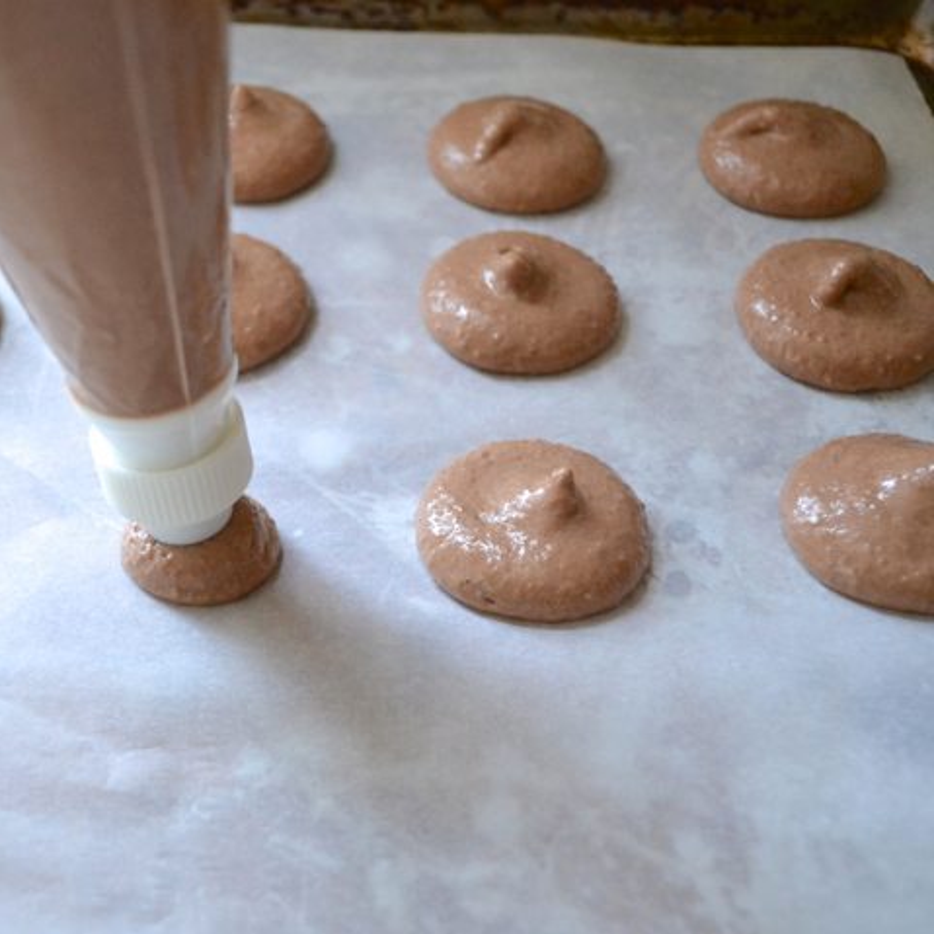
Operator: closer to camera: point x=925, y=215 or the brown batter round at x=533, y=533?
Robot: the brown batter round at x=533, y=533
Operator: From where the camera is, is point x=160, y=213 the more distant one compared to point x=467, y=244?
Robot: nope
Operator: Estimate the distance between the camera and point x=303, y=782.
Robot: 280 mm
